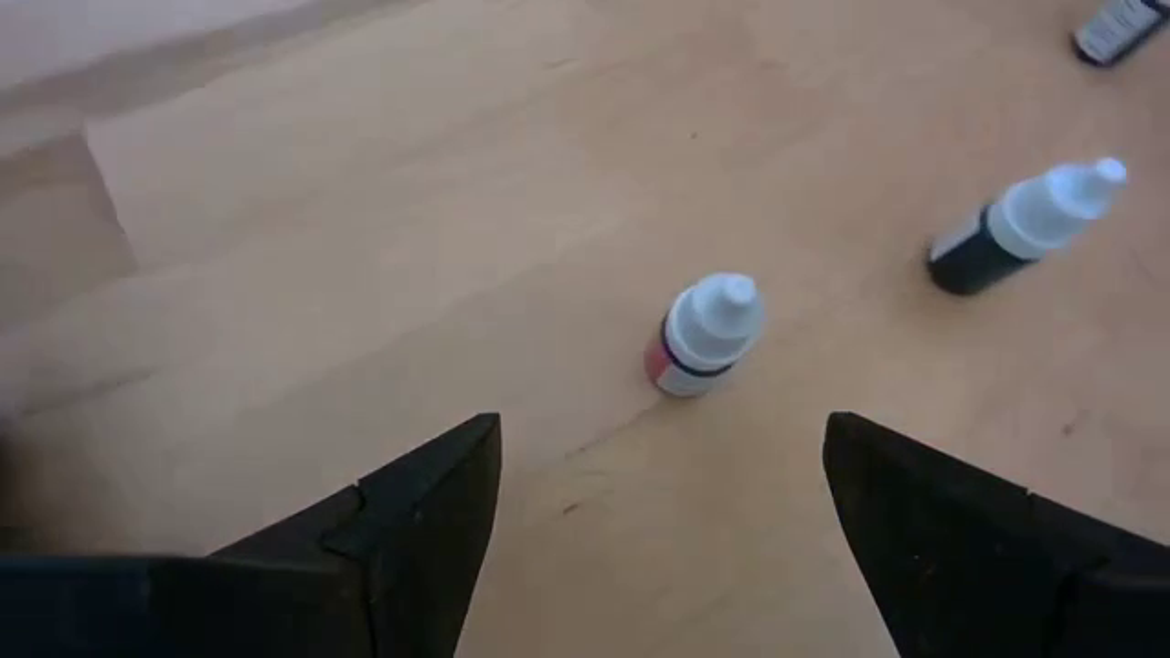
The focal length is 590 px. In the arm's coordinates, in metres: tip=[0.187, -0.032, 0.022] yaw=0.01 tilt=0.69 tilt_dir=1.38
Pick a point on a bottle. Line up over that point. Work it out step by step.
Bottle: pixel (1046, 209)
Where the gripper would land: (607, 461)
Error right in the picture: about 0.092 m
Error up in the picture: about 0.051 m
Picture right, in the arm's axes = (cos(yaw), sin(yaw)) = (cos(0.01), sin(0.01)) = (1.000, 0.010)
Picture up, in the arm's axes = (-sin(yaw), cos(yaw)) = (-0.010, 1.000)
Move = error right * picture right + error up * picture up = 0.092 * (1.000, 0.010) + 0.051 * (-0.010, 1.000) = (0.091, 0.052) m
Goal = tip + move = (0.187, -0.032) + (0.091, 0.052) = (0.278, 0.020) m
Length of the move = sqrt(0.091^2 + 0.052^2) = 0.105 m
Already lined up (within 0.02 m)? 0.105 >= 0.02, so no
